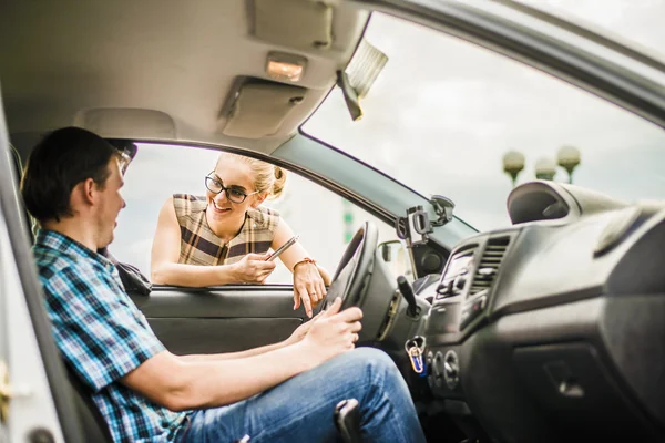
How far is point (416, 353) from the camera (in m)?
1.891
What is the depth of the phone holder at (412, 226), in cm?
245.3
